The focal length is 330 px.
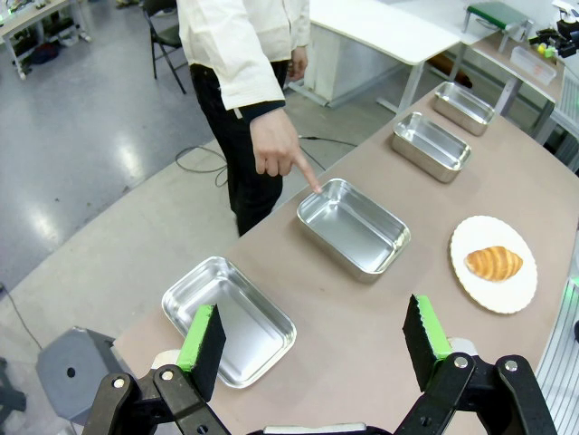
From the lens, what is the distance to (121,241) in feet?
5.203

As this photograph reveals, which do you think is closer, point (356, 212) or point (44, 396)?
point (356, 212)

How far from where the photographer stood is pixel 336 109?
2265 millimetres

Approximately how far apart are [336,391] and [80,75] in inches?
135.85

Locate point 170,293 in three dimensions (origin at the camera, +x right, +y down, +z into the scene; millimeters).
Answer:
(-175, 104, 455)

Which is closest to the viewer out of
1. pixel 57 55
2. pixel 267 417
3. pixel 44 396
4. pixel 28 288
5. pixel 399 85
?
pixel 267 417

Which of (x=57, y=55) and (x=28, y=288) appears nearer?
(x=28, y=288)

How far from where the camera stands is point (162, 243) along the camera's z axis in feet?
5.231

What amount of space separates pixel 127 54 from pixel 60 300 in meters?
2.543

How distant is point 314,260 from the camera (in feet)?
1.864

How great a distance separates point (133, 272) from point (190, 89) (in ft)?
5.039

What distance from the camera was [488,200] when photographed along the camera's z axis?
0.677 metres

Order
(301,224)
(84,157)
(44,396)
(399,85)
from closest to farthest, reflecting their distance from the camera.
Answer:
(301,224) < (44,396) < (84,157) < (399,85)

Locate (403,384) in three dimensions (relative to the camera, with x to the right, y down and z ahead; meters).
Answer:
(0.178, 0.254, 0.450)

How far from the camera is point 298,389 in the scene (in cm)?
44.4

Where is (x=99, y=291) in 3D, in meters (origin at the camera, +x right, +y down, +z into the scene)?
(-0.946, 0.342, 1.420)

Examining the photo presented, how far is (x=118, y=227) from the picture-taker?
1627mm

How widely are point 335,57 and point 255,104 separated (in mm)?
1762

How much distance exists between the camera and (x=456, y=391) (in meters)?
0.073

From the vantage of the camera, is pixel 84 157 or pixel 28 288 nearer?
pixel 28 288

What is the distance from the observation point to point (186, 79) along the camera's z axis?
2422 millimetres

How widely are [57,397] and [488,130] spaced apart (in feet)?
5.079

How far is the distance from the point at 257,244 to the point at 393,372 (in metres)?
0.319
